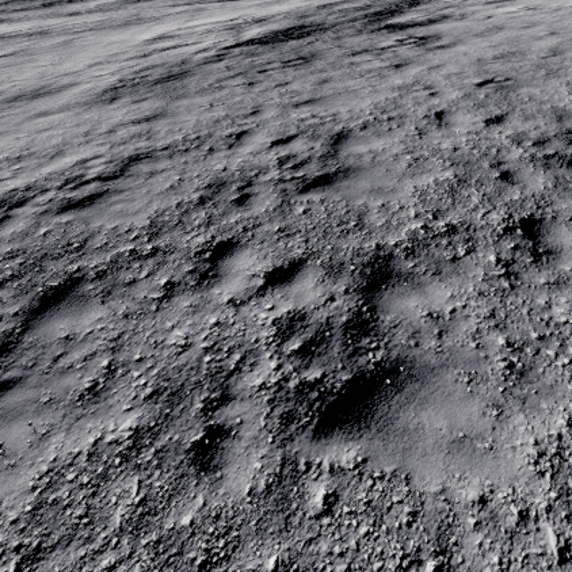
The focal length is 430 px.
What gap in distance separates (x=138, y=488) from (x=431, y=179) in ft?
19.1

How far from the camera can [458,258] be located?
5.43 m

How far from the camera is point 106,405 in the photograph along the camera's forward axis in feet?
14.0

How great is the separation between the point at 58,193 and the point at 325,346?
6015 mm

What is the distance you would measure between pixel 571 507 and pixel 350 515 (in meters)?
1.60

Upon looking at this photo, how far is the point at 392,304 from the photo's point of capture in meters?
4.95

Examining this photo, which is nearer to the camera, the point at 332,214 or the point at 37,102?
the point at 332,214

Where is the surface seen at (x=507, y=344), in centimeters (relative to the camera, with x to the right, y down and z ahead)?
(219, 57, 443)

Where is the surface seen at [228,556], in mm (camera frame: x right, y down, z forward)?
(-423, 1950, 3270)

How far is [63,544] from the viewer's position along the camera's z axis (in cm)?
341

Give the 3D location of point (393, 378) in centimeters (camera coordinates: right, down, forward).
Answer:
(102, 87, 425)

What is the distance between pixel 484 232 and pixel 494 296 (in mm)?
1208

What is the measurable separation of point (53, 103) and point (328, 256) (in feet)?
38.3

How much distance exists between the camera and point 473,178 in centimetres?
677

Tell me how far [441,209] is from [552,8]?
52.2 ft

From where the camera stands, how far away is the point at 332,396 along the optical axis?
4.16 metres

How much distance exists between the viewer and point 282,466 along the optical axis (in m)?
3.71

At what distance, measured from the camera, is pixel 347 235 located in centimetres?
598

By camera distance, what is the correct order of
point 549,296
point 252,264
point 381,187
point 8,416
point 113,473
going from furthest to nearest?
point 381,187
point 252,264
point 549,296
point 8,416
point 113,473

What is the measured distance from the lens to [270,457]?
12.4ft

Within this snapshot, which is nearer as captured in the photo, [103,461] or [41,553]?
[41,553]

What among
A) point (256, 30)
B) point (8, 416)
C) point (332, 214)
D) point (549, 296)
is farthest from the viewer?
point (256, 30)

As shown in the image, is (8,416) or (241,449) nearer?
(241,449)
